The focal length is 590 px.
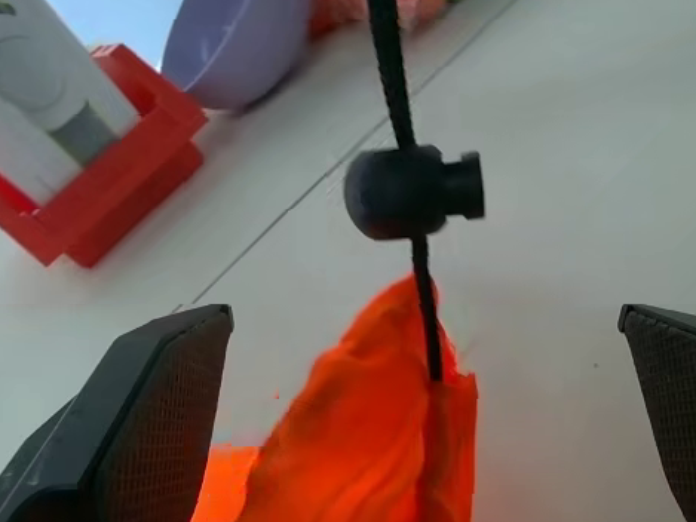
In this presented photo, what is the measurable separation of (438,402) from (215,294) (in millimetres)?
167

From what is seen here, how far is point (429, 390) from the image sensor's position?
0.376 feet

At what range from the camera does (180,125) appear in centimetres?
35.4

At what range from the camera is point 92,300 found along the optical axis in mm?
330

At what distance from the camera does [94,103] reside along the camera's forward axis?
0.348 metres

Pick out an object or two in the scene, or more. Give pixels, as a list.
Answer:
- cord lock (413, 195)

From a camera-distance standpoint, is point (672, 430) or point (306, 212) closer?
point (672, 430)

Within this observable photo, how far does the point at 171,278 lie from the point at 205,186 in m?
0.084

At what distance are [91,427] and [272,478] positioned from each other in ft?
0.161

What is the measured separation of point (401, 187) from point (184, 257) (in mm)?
238

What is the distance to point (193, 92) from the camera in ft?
1.232

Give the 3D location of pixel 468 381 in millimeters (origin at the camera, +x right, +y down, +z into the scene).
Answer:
(25, 25, 119)

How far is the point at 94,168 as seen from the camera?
0.343 metres

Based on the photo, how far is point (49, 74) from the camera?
33.5 cm

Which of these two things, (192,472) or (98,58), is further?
(98,58)

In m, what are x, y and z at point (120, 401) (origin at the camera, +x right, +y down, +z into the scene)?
(-0.025, 0.016, 0.066)

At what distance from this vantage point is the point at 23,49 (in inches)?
12.76
